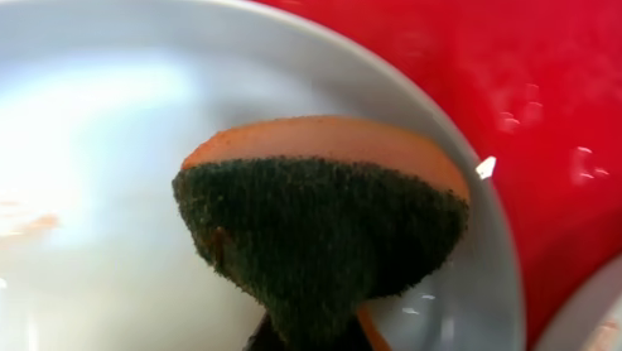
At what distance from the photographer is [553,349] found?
0.14m

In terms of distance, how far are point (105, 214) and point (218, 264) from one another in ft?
0.10

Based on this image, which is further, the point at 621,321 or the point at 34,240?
the point at 621,321

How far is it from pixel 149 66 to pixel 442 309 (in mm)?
107

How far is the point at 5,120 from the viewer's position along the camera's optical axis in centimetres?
8.2

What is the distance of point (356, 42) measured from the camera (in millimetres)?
107

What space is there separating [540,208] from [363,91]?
8.3 centimetres

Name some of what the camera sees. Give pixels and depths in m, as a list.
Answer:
- sponge [324, 220]: 0.073 m

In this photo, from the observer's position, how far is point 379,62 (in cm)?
10.4

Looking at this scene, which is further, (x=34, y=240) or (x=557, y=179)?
(x=557, y=179)

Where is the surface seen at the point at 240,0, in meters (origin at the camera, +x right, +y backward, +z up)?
(-0.016, -0.092, 0.039)

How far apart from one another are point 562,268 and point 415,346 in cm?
6.7

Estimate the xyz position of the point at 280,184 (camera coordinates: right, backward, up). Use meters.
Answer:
(-0.005, -0.072, -0.002)

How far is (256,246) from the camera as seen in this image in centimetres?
7.4

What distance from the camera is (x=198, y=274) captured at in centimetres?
10.1

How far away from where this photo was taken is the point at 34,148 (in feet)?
0.28

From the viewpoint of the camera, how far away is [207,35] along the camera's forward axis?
0.09 meters

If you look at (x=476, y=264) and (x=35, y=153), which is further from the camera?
(x=476, y=264)
